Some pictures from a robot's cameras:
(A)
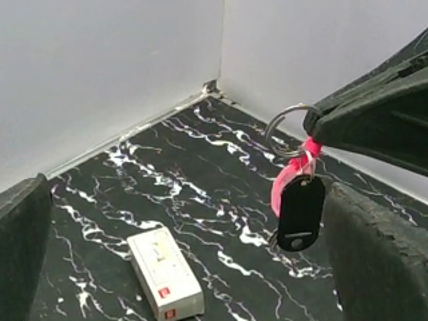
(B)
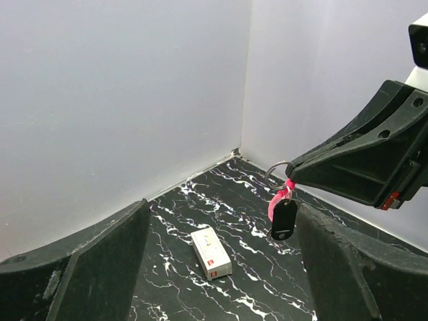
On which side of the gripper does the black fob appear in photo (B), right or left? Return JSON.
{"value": "right"}
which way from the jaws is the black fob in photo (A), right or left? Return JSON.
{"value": "right"}
